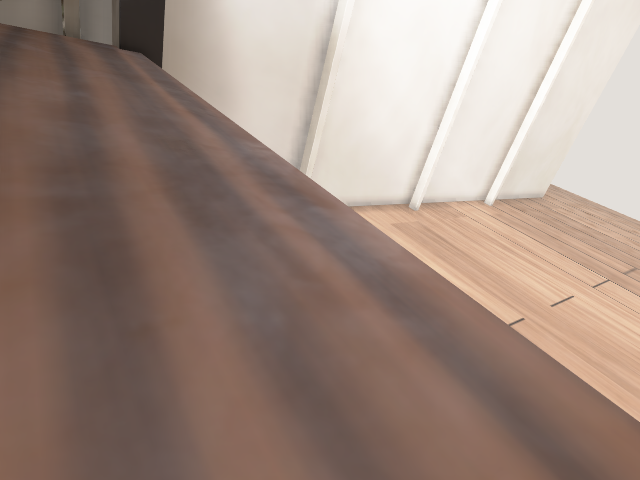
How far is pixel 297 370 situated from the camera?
0.101m

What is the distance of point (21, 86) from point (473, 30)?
1.158 meters

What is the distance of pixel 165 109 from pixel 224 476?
0.299 metres

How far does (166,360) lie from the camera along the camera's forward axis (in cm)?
9.3

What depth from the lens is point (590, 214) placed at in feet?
6.262

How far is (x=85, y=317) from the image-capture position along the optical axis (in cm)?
9.9

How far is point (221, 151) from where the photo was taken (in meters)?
0.247

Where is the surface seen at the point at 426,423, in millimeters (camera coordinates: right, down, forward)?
(27, 47, 96)

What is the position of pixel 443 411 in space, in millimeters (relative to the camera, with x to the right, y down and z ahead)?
(33, 46, 101)

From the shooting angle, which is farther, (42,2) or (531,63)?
(531,63)

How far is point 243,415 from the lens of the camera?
0.085m

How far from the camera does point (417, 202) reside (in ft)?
4.179

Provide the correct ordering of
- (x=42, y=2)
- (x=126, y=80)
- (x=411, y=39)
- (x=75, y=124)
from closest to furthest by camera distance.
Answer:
(x=75, y=124), (x=126, y=80), (x=42, y=2), (x=411, y=39)

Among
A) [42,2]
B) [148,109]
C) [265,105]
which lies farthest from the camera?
[265,105]

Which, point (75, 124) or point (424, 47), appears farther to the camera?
point (424, 47)

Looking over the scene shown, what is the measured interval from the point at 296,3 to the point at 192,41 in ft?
0.760

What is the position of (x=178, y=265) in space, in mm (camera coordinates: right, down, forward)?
(-49, 9, 128)

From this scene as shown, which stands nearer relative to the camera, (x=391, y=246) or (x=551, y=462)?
(x=551, y=462)

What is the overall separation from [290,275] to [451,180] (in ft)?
4.569

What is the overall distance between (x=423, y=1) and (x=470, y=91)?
14.86 inches

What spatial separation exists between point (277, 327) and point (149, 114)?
238 millimetres

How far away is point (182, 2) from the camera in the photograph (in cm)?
65.6

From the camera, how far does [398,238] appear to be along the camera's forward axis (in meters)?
1.049
